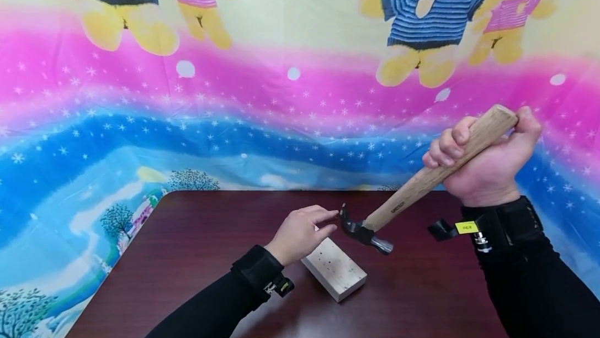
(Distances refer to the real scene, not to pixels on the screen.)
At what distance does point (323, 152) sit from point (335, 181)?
0.14 m

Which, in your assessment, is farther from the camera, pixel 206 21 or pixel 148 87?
pixel 148 87

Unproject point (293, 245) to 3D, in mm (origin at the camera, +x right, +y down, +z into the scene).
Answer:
(-10, 133, 404)

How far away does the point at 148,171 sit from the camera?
2.569 ft

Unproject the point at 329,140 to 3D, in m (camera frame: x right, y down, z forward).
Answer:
(0.076, -0.080, 0.653)

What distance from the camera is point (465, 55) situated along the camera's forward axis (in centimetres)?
54.1

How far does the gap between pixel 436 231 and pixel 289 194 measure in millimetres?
562

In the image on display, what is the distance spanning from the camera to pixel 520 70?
0.57 meters

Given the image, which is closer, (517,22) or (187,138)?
(517,22)

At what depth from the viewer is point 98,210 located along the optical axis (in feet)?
2.07

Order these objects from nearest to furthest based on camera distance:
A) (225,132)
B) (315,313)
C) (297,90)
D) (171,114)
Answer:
(315,313)
(297,90)
(171,114)
(225,132)

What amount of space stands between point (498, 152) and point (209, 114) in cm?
61.2

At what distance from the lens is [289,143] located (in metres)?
0.68

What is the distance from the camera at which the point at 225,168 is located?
0.76m

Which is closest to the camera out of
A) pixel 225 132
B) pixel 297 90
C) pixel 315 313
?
pixel 315 313

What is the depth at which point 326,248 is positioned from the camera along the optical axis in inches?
22.92

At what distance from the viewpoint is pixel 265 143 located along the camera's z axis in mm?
723

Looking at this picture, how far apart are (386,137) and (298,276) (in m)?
0.44

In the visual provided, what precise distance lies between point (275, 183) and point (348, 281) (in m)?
0.39

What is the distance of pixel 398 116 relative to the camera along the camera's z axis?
25.42 inches

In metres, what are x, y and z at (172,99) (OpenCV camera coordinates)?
(-0.292, -0.177, 0.628)

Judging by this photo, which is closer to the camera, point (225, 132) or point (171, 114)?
point (171, 114)

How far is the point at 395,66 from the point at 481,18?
169 millimetres
